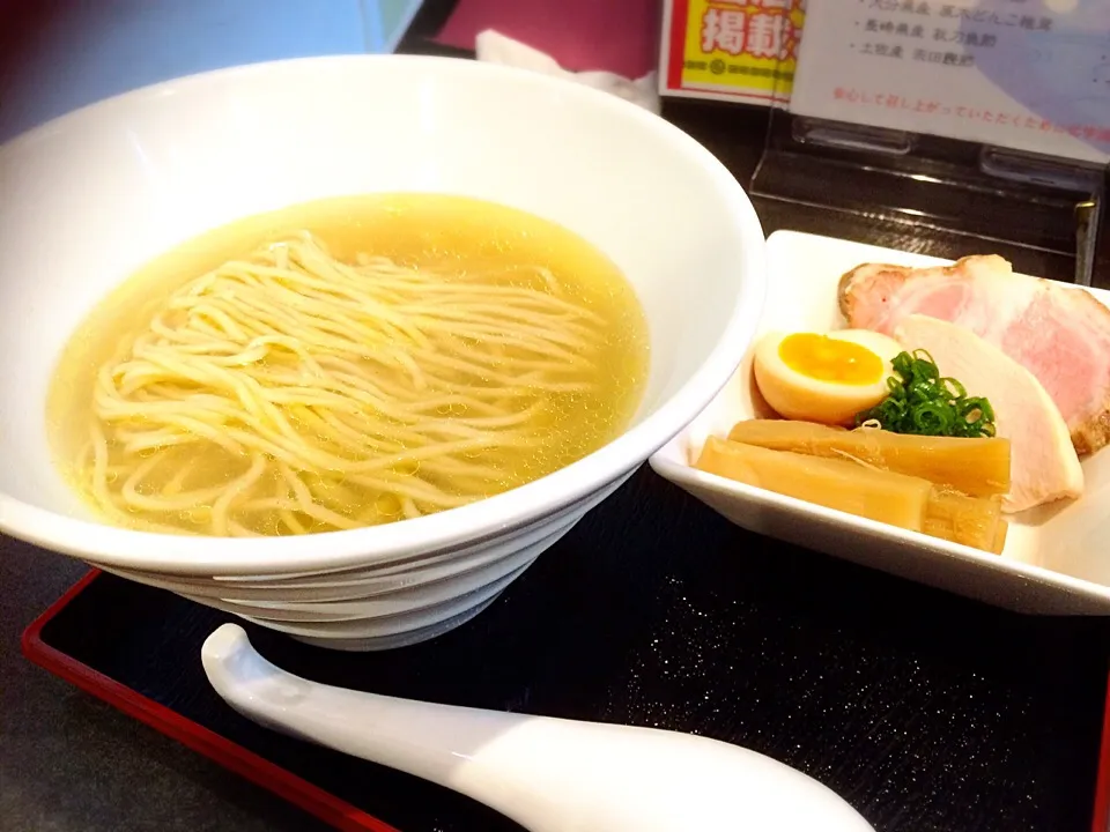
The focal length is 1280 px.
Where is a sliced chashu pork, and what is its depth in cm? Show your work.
Pixel: (1009, 406)
Edges: (924, 316), (1074, 496)
Size in the image = √((1074 − 924)² + (496 − 316)²) = 234 px
Physical size ≈ 7.8 cm
Distance = focal length × physical size ÷ size in the image = 1280 × 7.8 ÷ 234 = 42.7 cm
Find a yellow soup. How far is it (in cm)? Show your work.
Pixel: (348, 370)
Edges: (47, 416), (644, 319)
Size in the image = √((644 − 47)² + (416 − 319)²) = 605 px
Physical size ≈ 17.7 cm
Distance = focal length × physical size ÷ size in the image = 1280 × 17.7 ÷ 605 = 37.4 cm
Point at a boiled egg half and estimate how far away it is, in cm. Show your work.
Pixel: (824, 373)
Edges: (755, 378), (893, 369)
Size in the image = √((893 − 755)² + (378 − 369)²) = 138 px
Physical size ≈ 4.6 cm
Distance = focal length × physical size ÷ size in the image = 1280 × 4.6 ÷ 138 = 42.7 cm
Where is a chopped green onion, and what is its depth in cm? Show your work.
Pixel: (929, 402)
Edges: (889, 393), (993, 420)
Size in the image = √((993 − 889)² + (420 − 393)²) = 107 px
Physical size ≈ 3.5 cm
Distance = focal length × physical size ÷ size in the image = 1280 × 3.5 ÷ 107 = 41.9 cm
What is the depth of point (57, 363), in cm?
36.2
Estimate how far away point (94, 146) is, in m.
0.376
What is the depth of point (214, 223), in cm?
41.3
